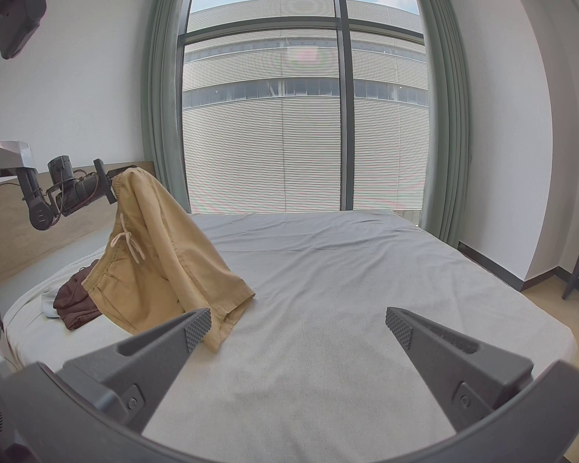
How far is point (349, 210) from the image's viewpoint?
1487 mm

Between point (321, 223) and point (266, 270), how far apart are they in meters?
0.61

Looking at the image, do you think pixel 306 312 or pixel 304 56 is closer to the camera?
pixel 306 312

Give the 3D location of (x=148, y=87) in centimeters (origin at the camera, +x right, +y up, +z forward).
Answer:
(-120.6, 116.4, 107.9)

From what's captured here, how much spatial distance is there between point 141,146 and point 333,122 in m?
1.66

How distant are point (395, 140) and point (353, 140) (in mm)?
372

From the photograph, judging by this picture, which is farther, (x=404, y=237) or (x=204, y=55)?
(x=204, y=55)

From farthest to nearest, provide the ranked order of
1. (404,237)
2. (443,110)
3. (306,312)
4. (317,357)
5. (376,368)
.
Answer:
(443,110) → (404,237) → (306,312) → (317,357) → (376,368)

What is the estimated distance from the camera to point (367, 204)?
1.48 meters

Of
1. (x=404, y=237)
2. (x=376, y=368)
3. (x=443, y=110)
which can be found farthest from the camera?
(x=443, y=110)

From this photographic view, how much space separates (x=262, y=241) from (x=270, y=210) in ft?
2.36

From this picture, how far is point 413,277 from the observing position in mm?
578

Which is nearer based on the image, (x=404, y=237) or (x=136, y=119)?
(x=404, y=237)

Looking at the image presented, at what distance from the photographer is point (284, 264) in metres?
0.73

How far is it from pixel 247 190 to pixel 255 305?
122.1cm

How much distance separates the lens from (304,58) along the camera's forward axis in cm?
118.8

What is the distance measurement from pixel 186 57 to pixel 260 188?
1449mm

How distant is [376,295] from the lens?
0.52 metres

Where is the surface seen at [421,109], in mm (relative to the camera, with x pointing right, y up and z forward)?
(1120, 1020, 1183)

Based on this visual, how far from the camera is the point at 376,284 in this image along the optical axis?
0.57 meters

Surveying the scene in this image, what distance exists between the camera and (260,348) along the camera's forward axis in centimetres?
38.7

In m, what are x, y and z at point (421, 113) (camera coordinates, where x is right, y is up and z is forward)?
(1.126, 0.989, 1.192)

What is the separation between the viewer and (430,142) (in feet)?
3.95
